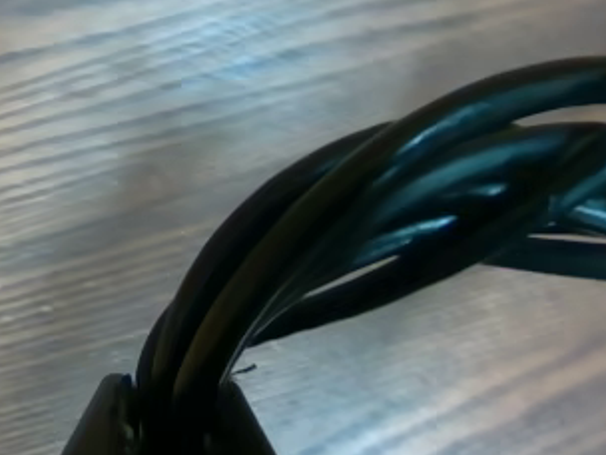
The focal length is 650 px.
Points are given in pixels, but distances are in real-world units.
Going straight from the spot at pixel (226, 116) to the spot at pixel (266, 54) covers 2.4 centimetres.
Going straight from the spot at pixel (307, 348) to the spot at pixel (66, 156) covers 10.4 centimetres.
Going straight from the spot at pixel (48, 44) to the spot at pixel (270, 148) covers 8.0 centimetres.
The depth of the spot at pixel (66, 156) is 20.4 centimetres.
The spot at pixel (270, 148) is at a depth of 21.6 centimetres.
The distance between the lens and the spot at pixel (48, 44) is 19.7 centimetres.
